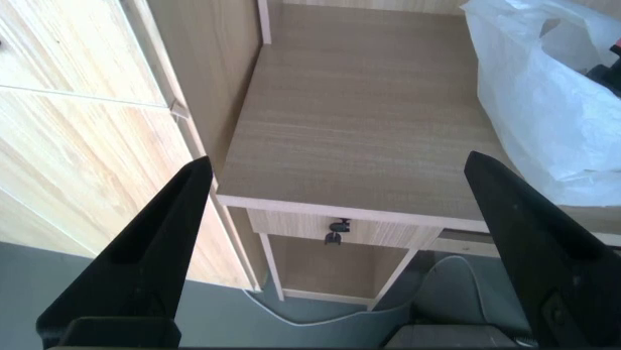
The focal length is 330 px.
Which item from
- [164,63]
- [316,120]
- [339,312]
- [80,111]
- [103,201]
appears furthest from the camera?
[339,312]

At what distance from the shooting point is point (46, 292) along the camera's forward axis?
107.4 cm

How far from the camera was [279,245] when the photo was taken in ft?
2.633

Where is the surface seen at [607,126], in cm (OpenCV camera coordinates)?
(30.7, -5.0, 34.8)

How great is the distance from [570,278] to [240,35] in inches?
21.01

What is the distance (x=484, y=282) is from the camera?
1084mm

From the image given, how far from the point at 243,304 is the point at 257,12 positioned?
83.2cm

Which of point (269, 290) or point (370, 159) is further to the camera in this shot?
point (269, 290)

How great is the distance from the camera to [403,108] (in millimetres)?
534

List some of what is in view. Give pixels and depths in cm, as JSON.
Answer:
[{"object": "bag", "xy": [538, 93], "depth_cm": 35.8}]

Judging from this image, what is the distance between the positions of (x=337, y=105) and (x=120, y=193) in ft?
1.293

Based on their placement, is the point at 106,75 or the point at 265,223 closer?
the point at 106,75

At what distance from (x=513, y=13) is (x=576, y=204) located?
9.64 inches

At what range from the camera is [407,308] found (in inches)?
40.76

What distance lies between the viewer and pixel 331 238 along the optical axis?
1.602 feet

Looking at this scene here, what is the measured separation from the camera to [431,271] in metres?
1.101

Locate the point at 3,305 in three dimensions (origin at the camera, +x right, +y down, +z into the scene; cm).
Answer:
(-97.7, 41.3, 104.6)

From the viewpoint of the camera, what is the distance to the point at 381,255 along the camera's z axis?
86.8cm
